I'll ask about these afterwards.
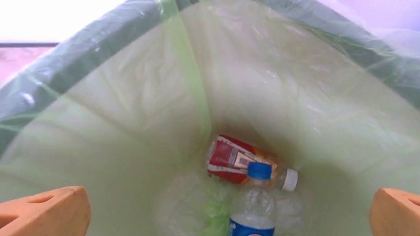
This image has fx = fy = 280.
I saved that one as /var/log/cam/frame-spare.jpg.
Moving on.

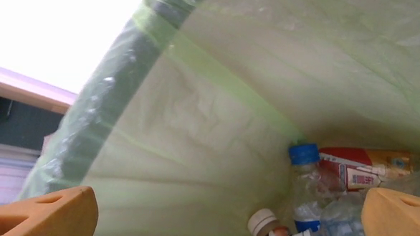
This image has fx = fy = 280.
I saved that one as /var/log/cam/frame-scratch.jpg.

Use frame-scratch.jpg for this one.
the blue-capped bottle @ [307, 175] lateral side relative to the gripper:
Right
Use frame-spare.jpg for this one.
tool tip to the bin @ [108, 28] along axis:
120 millimetres
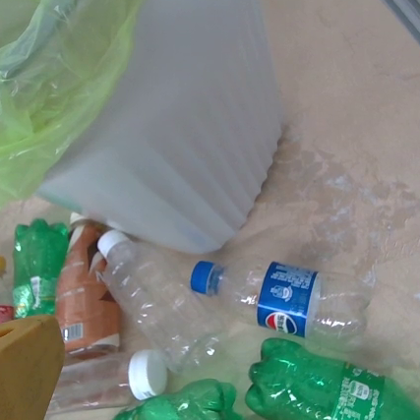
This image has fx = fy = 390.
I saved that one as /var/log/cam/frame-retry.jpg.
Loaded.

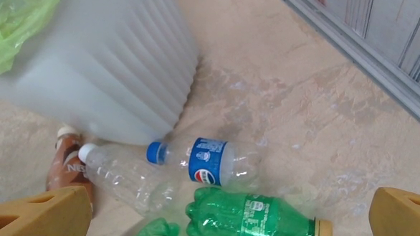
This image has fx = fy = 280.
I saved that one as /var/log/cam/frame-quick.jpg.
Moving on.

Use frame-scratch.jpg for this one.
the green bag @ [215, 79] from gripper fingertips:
106 millimetres
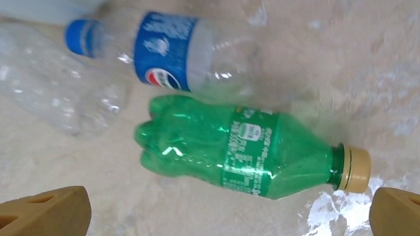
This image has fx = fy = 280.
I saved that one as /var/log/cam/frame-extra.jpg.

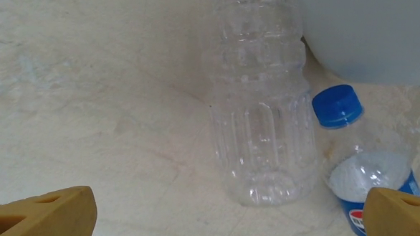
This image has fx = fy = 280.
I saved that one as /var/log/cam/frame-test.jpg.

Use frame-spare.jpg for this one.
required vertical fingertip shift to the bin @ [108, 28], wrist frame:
Up 29 millimetres
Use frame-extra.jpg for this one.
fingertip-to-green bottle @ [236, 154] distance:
85 millimetres
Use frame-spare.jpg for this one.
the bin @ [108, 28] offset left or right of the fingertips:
Left 82 millimetres
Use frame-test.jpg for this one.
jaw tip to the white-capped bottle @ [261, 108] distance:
67 millimetres
